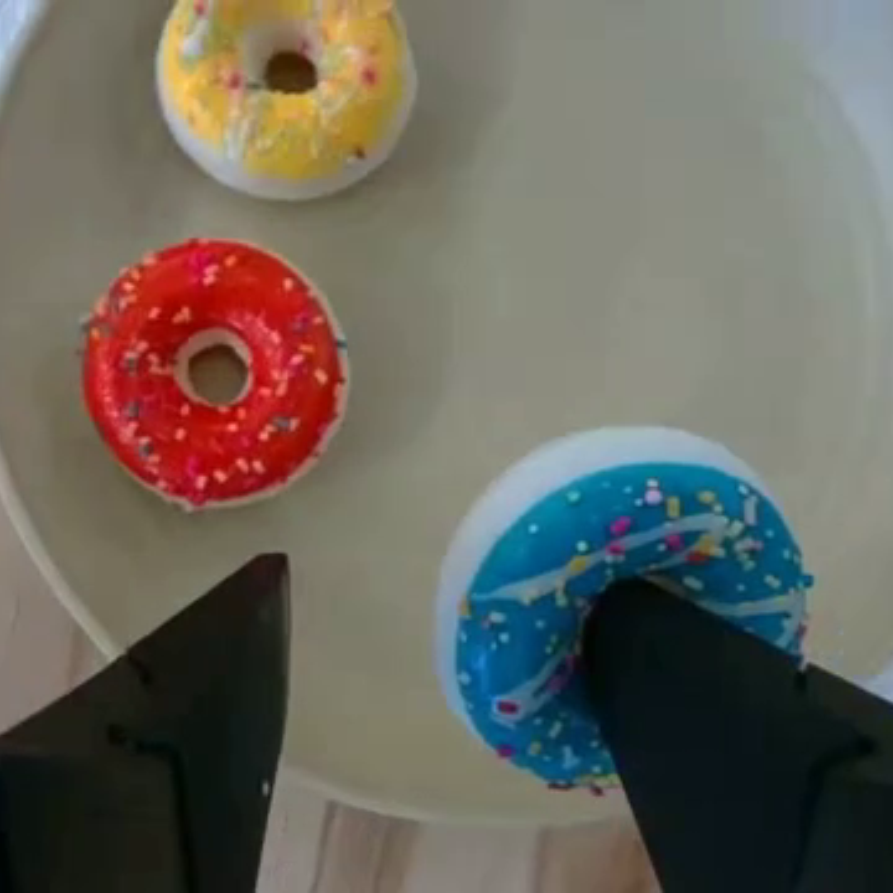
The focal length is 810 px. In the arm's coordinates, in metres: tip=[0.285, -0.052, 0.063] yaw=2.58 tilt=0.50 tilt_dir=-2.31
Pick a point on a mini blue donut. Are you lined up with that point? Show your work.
Mini blue donut: at (549, 542)
Spot straight below the gripper: (448, 596)
Offset right in the image ≈ 0.009 m
Offset up in the image ≈ 0.007 m
Image right, in the arm's axes = (cos(yaw), sin(yaw)) = (cos(2.58), sin(2.58)) = (-0.846, 0.533)
Image up, in the arm's axes = (-sin(yaw), cos(yaw)) = (-0.533, -0.846)
Move = offset right · image right + offset up · image up = 0.009 · (-0.846, 0.533) + 0.007 · (-0.533, -0.846) = (-0.011, -0.001) m
Target = tip + move = (0.285, -0.052) + (-0.011, -0.001) = (0.274, -0.053) m
Distance to move = √((-0.011)² + (-0.001)²) = 0.011 m
Lined up (within 0.02 m)? 0.011 < 0.02, so yes
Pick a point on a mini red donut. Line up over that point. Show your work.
Mini red donut: at (214, 373)
Spot straight below the gripper: (448, 596)
Offset right in the image ≈ -0.036 m
Offset up in the image ≈ 0.041 m
Image right, in the arm's axes = (cos(yaw), sin(yaw)) = (cos(2.58), sin(2.58)) = (-0.846, 0.533)
Image up, in the arm's axes = (-sin(yaw), cos(yaw)) = (-0.533, -0.846)
Move = offset right · image right + offset up · image up = -0.036 · (-0.846, 0.533) + 0.041 · (-0.533, -0.846) = (0.009, -0.054) m
Target = tip + move = (0.285, -0.052) + (0.009, -0.054) = (0.294, -0.106) m
Distance to move = √(0.009² + (-0.054)²) = 0.055 m
Lined up before the move (within 0.02 m)? 0.055 ≥ 0.02, so no
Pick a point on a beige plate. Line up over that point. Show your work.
Beige plate: at (765, 249)
Spot straight below the gripper: (448, 596)
Offset right in the image ≈ 0.080 m
Offset up in the image ≈ 0.073 m
Image right, in the arm's axes = (cos(yaw), sin(yaw)) = (cos(2.58), sin(2.58)) = (-0.846, 0.533)
Image up, in the arm's axes = (-sin(yaw), cos(yaw)) = (-0.533, -0.846)
Move = offset right · image right + offset up · image up = 0.080 · (-0.846, 0.533) + 0.073 · (-0.533, -0.846) = (-0.107, -0.019) m
Target = tip + move = (0.285, -0.052) + (-0.107, -0.019) = (0.178, -0.071) m
Distance to move = √((-0.107)² + (-0.019)²) = 0.109 m
Lined up before the move (within 0.02 m)? 0.109 ≥ 0.02, so no
